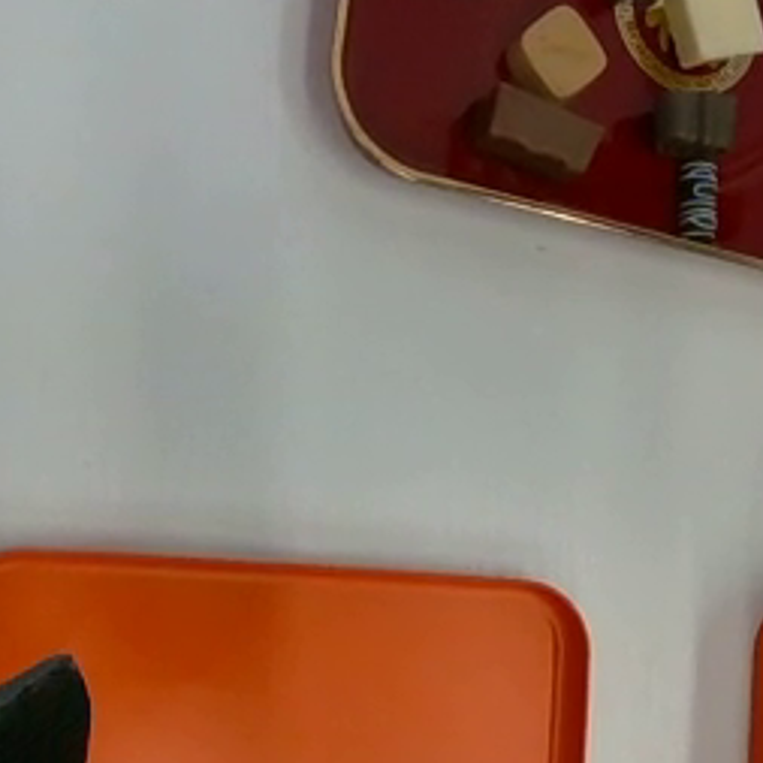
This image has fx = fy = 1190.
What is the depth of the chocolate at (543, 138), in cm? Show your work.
True span ≈ 3.6 cm
Edge pixels: (481, 111), (592, 159)
Apparent span = √((592 − 481)² + (159 − 111)²) = 121 px
Distance = focal length × true span ÷ apparent span = 1190 × 3.6 ÷ 121 = 35.4 cm
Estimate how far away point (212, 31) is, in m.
0.33
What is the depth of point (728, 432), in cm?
39.3
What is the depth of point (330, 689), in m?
0.34
